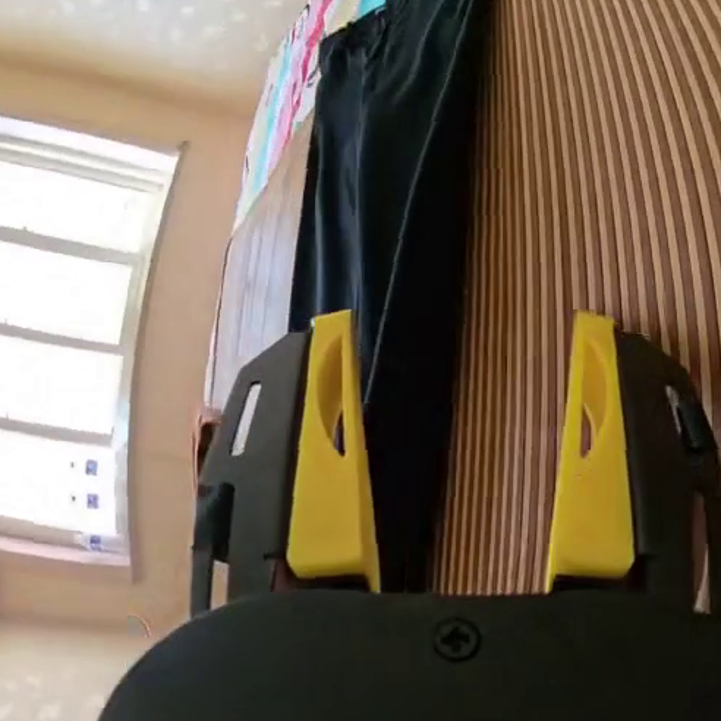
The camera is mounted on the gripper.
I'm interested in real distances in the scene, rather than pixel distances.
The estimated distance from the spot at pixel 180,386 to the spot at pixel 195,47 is 4.0 ft.
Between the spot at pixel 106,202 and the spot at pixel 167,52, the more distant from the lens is the spot at pixel 106,202.
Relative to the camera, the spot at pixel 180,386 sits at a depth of 4.9 ft.
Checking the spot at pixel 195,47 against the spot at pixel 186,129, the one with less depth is the spot at pixel 195,47.
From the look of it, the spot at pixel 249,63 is 4.1 ft from the camera.
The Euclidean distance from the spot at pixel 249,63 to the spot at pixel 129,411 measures 4.3 ft.
